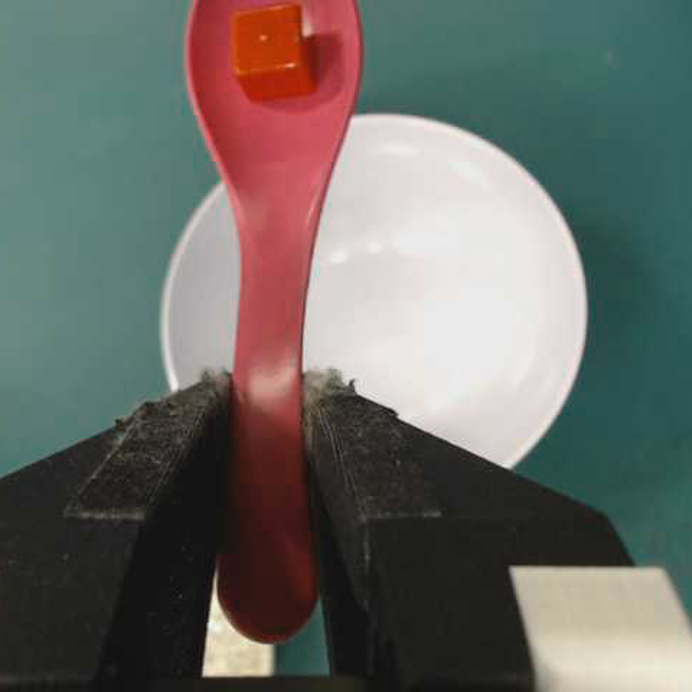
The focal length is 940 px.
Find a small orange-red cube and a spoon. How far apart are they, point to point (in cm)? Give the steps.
Small orange-red cube: at (268, 43), depth ≈ 15.5 cm
Spoon: at (271, 218), depth ≈ 15.6 cm
Difference in the image plane ≈ 2.9 cm
Depth difference = 15.6 − 15.5 = 0.1 cm
Total distance = √(difference in the image plane² + depth difference²) = √(2.9² + 0.1²) = 2.9 cm
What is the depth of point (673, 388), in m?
0.373
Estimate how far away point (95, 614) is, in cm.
7.6
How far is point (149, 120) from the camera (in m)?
0.449
